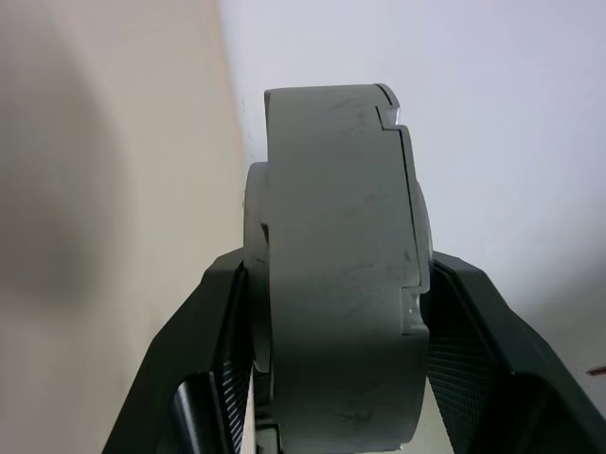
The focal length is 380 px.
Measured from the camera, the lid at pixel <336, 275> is 7 centimeters away.
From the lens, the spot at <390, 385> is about 7 centimeters away.
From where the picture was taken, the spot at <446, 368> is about 8 centimeters away.
